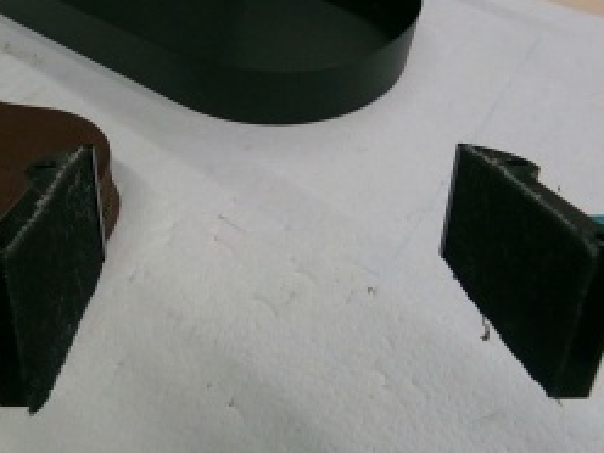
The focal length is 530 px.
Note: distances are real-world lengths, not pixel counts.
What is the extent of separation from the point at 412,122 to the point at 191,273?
0.431 feet

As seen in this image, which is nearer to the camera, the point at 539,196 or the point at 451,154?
the point at 539,196

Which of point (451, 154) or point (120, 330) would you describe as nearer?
point (120, 330)

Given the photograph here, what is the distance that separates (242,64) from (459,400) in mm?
192

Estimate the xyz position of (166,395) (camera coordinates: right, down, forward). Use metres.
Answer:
(-0.041, 0.052, 0.159)

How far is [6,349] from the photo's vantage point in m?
0.072

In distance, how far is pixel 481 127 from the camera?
0.844 ft

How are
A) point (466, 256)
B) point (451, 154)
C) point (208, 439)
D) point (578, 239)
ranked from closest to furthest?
point (578, 239), point (466, 256), point (208, 439), point (451, 154)

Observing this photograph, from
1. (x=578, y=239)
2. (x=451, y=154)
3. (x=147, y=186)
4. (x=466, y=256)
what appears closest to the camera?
(x=578, y=239)

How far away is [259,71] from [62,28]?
4.95 inches

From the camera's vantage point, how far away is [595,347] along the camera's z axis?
0.084 metres

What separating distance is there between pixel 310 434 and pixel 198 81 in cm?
15.7

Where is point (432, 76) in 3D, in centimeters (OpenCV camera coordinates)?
(6.6, -7.8, 28.3)

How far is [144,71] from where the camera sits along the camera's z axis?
25.1cm

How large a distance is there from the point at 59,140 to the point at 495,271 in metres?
0.159

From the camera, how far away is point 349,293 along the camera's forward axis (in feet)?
0.624

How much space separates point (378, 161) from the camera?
0.236 m

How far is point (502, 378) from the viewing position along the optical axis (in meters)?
0.175

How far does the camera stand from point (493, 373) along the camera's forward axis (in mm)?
176

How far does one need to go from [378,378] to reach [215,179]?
0.338ft

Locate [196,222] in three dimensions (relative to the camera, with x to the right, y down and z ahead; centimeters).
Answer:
(-4.2, -0.1, 20.4)

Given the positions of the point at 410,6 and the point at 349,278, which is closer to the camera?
the point at 349,278

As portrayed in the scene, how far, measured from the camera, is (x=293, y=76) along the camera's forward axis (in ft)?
0.746
